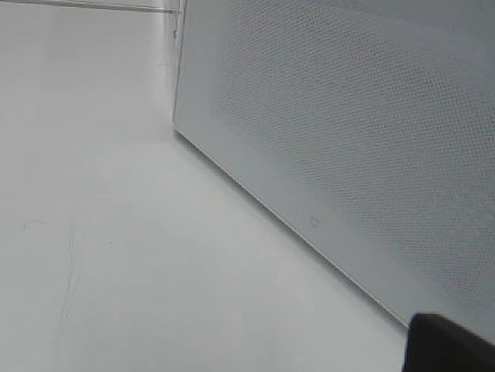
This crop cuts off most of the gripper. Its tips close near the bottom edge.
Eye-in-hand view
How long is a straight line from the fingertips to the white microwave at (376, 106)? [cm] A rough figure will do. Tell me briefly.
Something like 29 centimeters.
